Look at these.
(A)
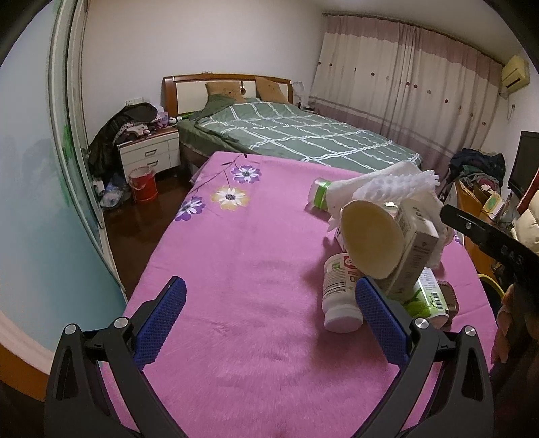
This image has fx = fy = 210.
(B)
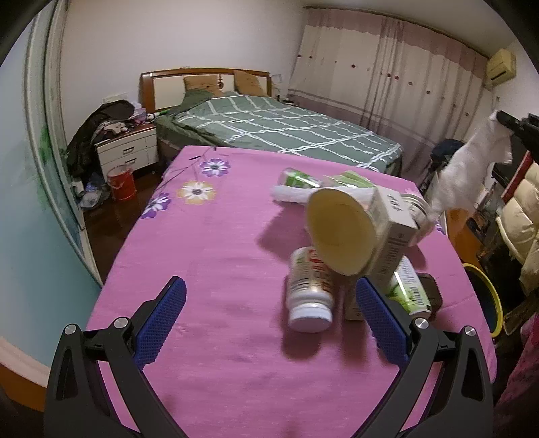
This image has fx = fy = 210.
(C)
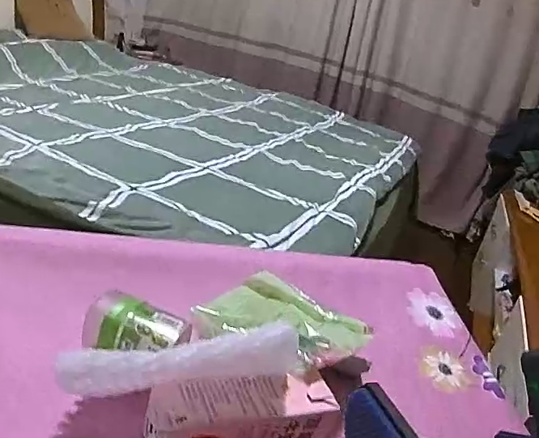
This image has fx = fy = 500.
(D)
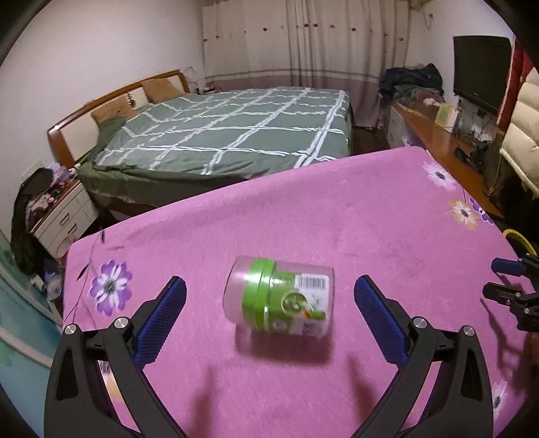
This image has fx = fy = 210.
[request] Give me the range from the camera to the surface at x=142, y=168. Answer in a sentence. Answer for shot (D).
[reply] From the look of it, the surface at x=142, y=168 is 860 mm from the camera.
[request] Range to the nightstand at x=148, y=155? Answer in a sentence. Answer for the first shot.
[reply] The nightstand at x=148, y=155 appears at a camera distance of 1568 mm.
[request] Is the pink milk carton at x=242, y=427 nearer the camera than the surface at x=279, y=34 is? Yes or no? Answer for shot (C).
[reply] Yes
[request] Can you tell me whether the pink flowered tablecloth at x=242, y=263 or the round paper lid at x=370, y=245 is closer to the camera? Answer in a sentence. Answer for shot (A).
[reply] Depth-wise, of the pink flowered tablecloth at x=242, y=263 and the round paper lid at x=370, y=245, the nearer is the round paper lid.
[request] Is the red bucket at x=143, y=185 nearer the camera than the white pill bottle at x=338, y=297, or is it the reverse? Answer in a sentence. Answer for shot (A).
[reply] Of the two, the red bucket at x=143, y=185 and the white pill bottle at x=338, y=297, the one nearest the camera is the white pill bottle.
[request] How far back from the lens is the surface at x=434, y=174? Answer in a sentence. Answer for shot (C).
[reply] From where the picture was taken, the surface at x=434, y=174 is about 3001 mm away.
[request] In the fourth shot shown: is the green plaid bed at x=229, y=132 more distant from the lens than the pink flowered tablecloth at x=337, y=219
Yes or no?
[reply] Yes
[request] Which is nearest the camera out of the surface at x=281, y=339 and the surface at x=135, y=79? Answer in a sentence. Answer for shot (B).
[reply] Comparing the surface at x=281, y=339 and the surface at x=135, y=79, the smaller distance from the camera belongs to the surface at x=281, y=339.
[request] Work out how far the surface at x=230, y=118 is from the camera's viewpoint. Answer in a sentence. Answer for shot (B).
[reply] From the lens, the surface at x=230, y=118 is about 1538 mm away.
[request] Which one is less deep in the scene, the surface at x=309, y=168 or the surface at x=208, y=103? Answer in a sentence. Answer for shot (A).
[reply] Looking at the surface at x=309, y=168 and the surface at x=208, y=103, what sits nearer the lens is the surface at x=309, y=168.
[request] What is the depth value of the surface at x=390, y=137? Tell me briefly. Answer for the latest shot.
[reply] The depth of the surface at x=390, y=137 is 1670 mm.
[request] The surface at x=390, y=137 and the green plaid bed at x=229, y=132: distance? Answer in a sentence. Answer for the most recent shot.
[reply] Between the surface at x=390, y=137 and the green plaid bed at x=229, y=132, the distance is 1616 mm.
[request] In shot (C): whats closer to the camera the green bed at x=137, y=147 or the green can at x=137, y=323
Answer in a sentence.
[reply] Comparing how far the green bed at x=137, y=147 and the green can at x=137, y=323 are from the camera, the nearer is the green can.
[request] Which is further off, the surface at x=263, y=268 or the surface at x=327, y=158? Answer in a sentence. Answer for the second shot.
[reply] Between the surface at x=263, y=268 and the surface at x=327, y=158, the greater distance from the camera belongs to the surface at x=327, y=158.
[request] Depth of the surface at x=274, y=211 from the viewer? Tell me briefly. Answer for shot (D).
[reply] The surface at x=274, y=211 is at a depth of 226 mm.
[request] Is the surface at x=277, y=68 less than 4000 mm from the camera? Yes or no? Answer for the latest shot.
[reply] Yes
